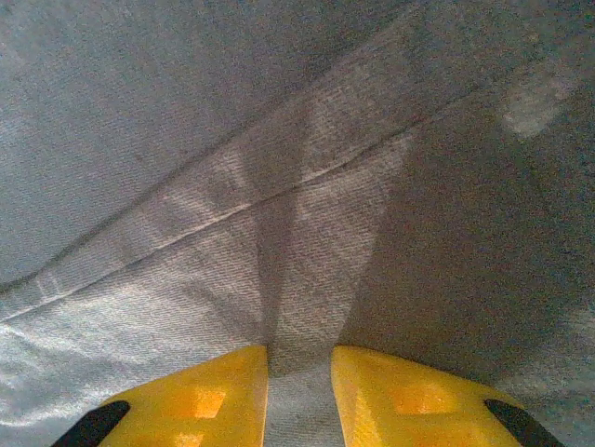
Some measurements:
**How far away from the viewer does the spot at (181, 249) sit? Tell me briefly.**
The camera is 9.2 cm from the spot at (181, 249).

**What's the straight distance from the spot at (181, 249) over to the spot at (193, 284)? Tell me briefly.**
I get 1.0 cm.

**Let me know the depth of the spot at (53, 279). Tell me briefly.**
Looks like 11.7 cm.

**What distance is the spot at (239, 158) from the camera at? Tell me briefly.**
I'd estimate 7.6 cm.

